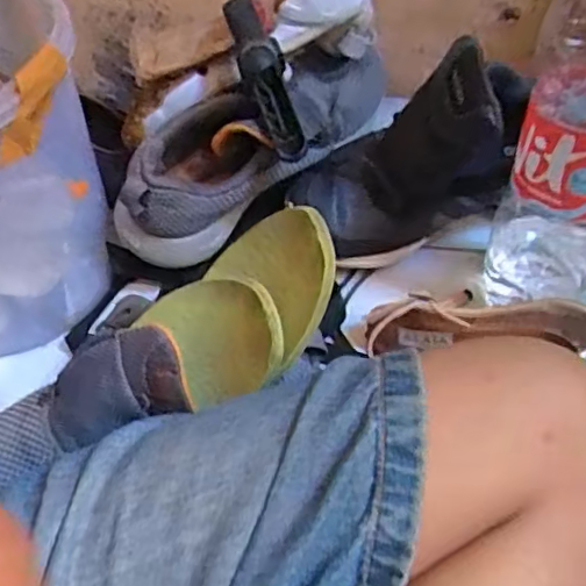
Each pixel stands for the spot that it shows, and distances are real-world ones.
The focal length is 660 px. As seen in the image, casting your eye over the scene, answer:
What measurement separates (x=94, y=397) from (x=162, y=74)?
0.937 ft

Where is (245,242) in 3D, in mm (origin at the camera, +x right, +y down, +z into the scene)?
(-31, -32, 436)

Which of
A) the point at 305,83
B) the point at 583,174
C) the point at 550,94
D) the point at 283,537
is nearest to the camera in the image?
the point at 283,537

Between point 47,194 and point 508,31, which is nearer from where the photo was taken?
point 47,194

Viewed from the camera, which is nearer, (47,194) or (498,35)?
(47,194)

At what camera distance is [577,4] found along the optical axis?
40.8 centimetres

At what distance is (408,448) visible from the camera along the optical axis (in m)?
0.288

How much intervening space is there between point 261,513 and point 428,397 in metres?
0.092

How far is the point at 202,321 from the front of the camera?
44.1 centimetres

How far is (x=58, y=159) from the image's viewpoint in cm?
55.2

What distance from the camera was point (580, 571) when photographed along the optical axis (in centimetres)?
29.0

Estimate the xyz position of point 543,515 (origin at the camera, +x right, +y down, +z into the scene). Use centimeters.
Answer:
(10.9, 9.8, 28.6)

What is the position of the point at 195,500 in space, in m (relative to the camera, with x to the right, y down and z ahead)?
(-0.044, 0.094, 0.292)

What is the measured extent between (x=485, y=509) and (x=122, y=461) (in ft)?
0.558

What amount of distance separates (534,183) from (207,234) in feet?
0.836

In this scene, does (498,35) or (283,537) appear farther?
(498,35)

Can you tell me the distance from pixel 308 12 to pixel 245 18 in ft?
0.193

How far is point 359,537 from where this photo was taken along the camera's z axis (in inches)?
10.89

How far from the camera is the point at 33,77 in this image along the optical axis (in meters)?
0.437

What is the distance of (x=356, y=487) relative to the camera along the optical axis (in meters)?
0.283

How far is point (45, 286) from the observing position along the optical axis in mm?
585

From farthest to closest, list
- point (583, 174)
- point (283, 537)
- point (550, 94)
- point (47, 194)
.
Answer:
point (47, 194) → point (550, 94) → point (583, 174) → point (283, 537)

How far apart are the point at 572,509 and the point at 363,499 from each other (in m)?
0.093
